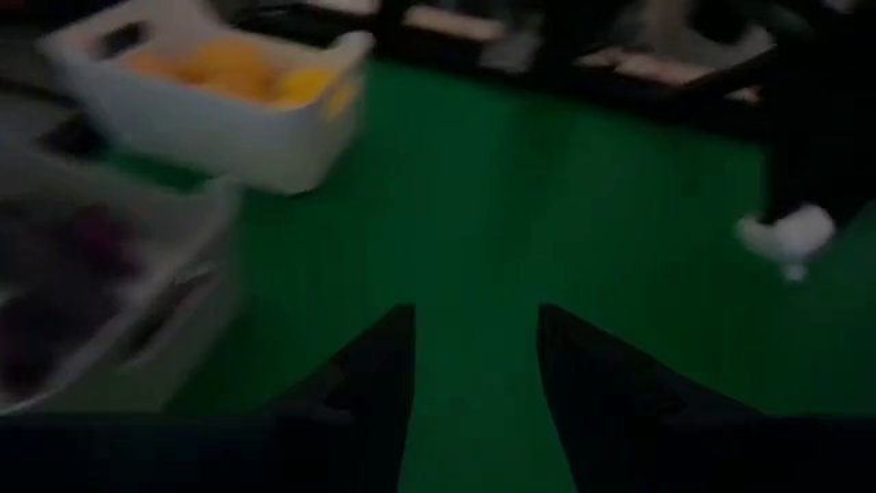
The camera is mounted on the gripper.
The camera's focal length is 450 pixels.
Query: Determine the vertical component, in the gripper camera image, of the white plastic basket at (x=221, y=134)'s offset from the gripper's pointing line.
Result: up 25 mm
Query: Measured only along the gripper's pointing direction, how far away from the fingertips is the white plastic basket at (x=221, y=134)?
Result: 231 mm
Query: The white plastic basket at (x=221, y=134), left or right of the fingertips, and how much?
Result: left 170 mm
